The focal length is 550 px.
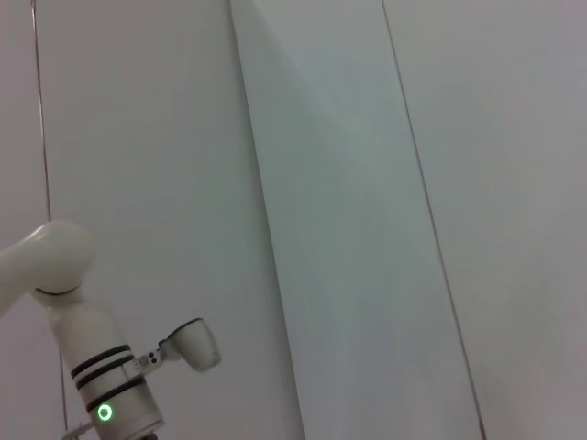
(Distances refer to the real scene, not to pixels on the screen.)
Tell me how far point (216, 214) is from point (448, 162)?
17.10 inches

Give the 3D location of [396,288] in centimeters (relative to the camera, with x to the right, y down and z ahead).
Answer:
(12.1, 8.4, 69.6)

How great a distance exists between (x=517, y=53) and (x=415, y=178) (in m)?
0.18

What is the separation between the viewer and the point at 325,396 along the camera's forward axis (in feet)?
2.75

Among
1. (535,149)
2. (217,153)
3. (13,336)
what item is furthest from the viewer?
(217,153)

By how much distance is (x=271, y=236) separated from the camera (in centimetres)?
95.4

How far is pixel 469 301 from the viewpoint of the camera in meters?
0.60

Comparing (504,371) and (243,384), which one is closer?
(504,371)

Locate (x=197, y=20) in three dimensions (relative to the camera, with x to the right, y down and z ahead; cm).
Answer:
(-17.7, -34.9, 97.2)

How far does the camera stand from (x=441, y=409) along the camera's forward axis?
644 mm

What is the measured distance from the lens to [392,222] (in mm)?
696

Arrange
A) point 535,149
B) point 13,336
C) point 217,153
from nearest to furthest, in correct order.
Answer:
point 535,149, point 13,336, point 217,153

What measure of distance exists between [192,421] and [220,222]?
31.1 centimetres

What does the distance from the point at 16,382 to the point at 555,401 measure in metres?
0.65

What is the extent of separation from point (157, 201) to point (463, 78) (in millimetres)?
503

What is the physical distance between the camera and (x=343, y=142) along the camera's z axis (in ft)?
2.52

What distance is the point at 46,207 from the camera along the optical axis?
793 millimetres

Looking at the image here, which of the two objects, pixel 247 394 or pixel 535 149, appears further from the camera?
pixel 247 394

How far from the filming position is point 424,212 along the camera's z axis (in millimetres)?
648

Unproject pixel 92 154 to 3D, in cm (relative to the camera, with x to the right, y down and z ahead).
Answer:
(-31.1, -10.0, 83.9)

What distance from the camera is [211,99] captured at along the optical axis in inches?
37.61

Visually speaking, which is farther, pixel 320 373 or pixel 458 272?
pixel 320 373

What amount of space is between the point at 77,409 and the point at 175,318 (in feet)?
0.59
